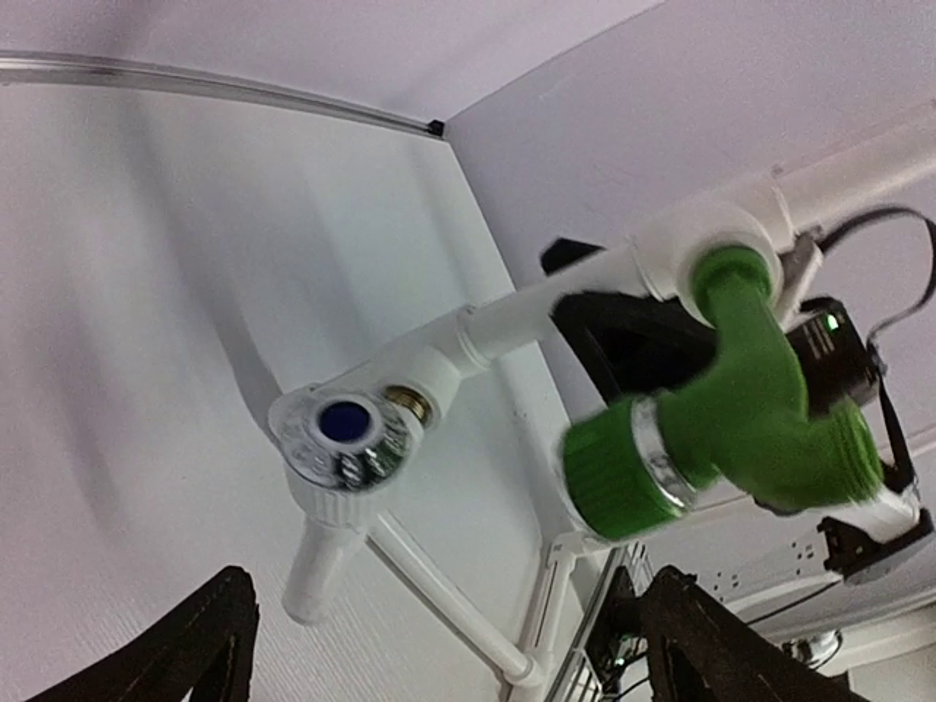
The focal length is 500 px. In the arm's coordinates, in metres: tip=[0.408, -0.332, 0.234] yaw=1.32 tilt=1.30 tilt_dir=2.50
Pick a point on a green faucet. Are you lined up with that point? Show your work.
Green faucet: at (736, 424)
Going straight down, the gripper lands at: (117, 590)
Offset right in the image ≈ 0.025 m
Offset up in the image ≈ 0.030 m
Image right, in the arm's axes = (cos(yaw), sin(yaw)) = (cos(1.32), sin(1.32)) = (0.248, 0.969)
Image up, in the arm's axes = (-sin(yaw), cos(yaw)) = (-0.969, 0.248)
Move = offset right · image right + offset up · image up = 0.025 · (0.248, 0.969) + 0.030 · (-0.969, 0.248) = (-0.023, 0.032) m
Target = tip + move = (0.408, -0.332) + (-0.023, 0.032) = (0.385, -0.300) m
Length of the move = √((-0.023)² + 0.032²) = 0.039 m
Lined up (within 0.02 m)? 0.039 ≥ 0.02, so no
